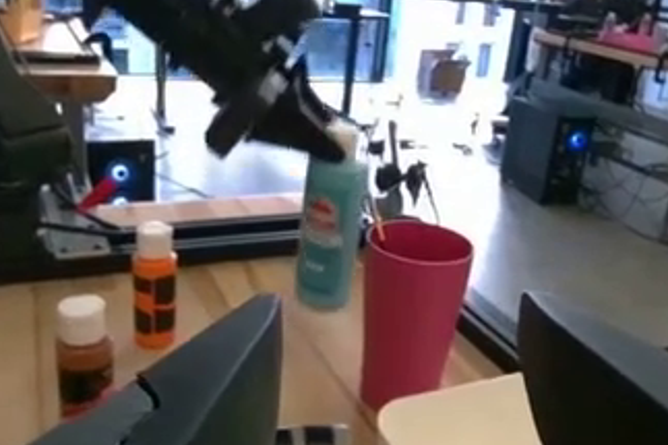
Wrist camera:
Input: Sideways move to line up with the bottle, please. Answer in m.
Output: Approximately 0.028 meters left.
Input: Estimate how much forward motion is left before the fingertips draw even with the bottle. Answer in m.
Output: Approx. 0.409 meters.
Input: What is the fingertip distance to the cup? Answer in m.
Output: It measures 0.353 meters.
